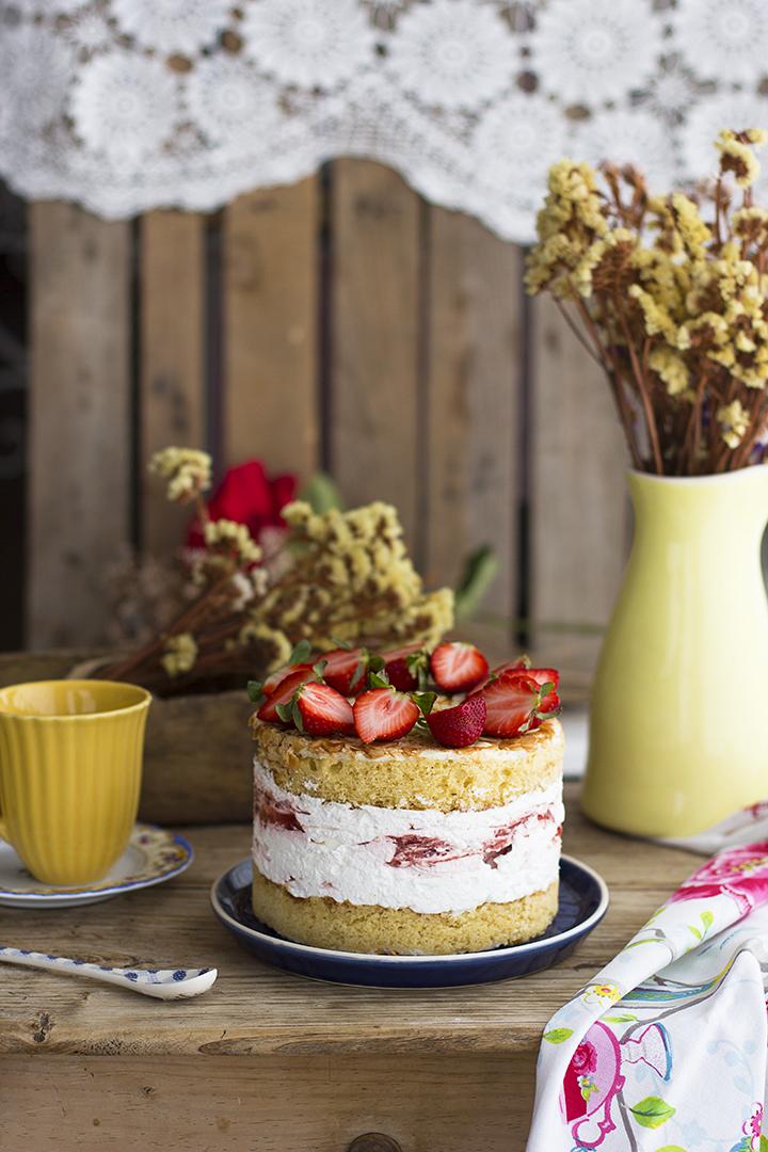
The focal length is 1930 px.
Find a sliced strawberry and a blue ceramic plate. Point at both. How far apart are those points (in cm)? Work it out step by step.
Sliced strawberry: pixel (516, 704), depth ≈ 95.3 cm
Blue ceramic plate: pixel (418, 970), depth ≈ 90.7 cm
Offset across the image ≈ 13.2 cm
Depth offset = 95.3 - 90.7 = 4.6 cm
Distance = sqrt(offset across the image^2 + depth offset^2) = sqrt(13.2^2 + 4.6^2) = 14.0 cm
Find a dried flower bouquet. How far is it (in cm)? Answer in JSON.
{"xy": [284, 590], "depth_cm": 117.9}
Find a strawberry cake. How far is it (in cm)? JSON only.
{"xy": [408, 800], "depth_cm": 92.2}
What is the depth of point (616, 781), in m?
1.14
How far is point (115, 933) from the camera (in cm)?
98.8
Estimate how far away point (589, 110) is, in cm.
151.2
